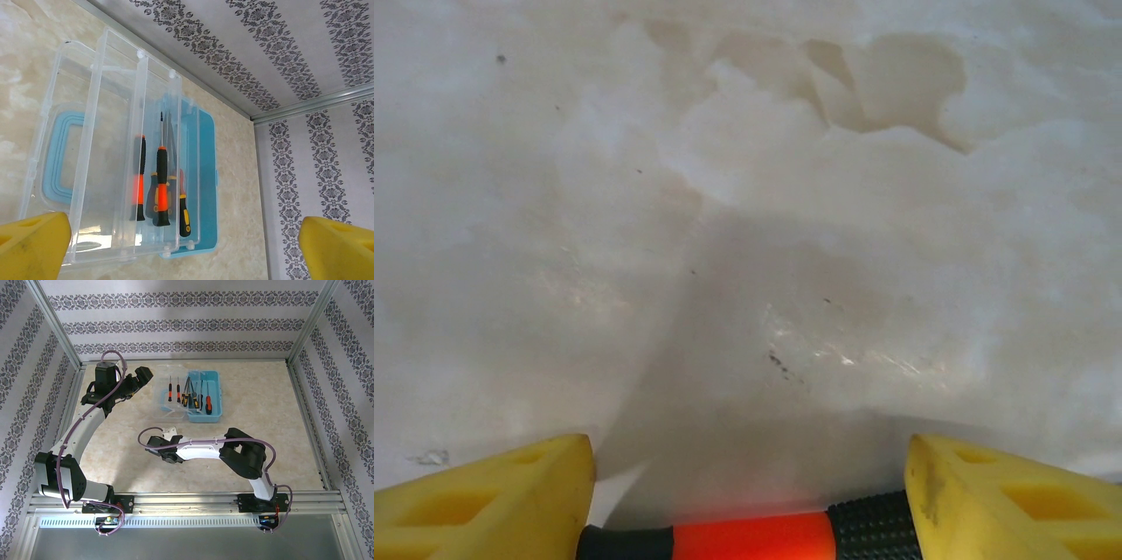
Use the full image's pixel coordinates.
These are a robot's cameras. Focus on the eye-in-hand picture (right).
Q1. Give the sideways, vertical and forward/back distances from the fingertips to the orange-and-black screwdriver at column 748, row 538. In centimeters, please. Roughly is fine.
A1. Left by 0 cm / down by 1 cm / back by 1 cm

